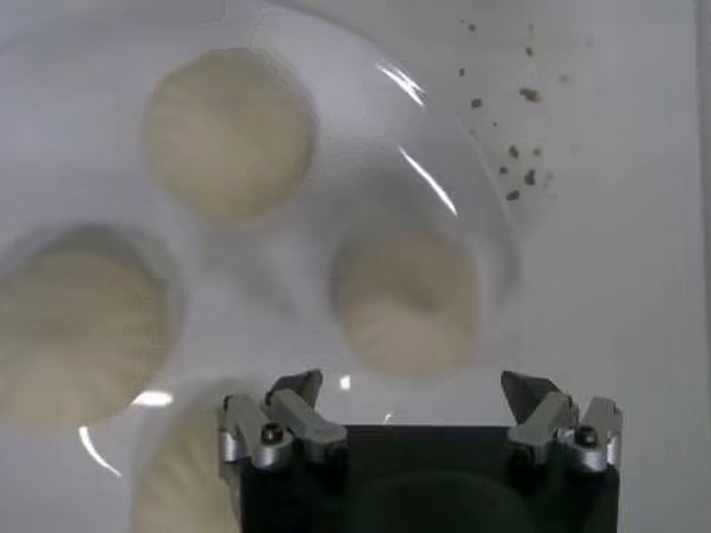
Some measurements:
Q1. how far is it the surface at (319, 125) to the surface at (572, 458)
Use inches. Answer in JSON.
A1. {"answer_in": 8.1}

Q2. distance the surface at (145, 52) and the surface at (561, 277)
Use inches. Answer in JSON.
A2. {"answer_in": 10.7}

Q3. camera to the surface at (170, 161) distance pls
Use inches. Answer in JSON.
A3. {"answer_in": 10.0}

Q4. camera to the surface at (616, 109) longer than camera to the surface at (572, 458)? Answer in JSON.
A4. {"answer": true}

Q5. How far is the surface at (616, 109) located from the surface at (170, 161)? Use inches. Answer in JSON.
A5. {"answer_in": 11.4}

Q6. distance camera the surface at (561, 277)
Use inches. Answer in JSON.
A6. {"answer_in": 12.0}

Q7. Report the depth value at the surface at (145, 52). Use inches. Answer in JSON.
A7. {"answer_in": 9.6}

Q8. what depth is the surface at (354, 241) at
Use inches. Answer in JSON.
A8. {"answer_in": 10.8}

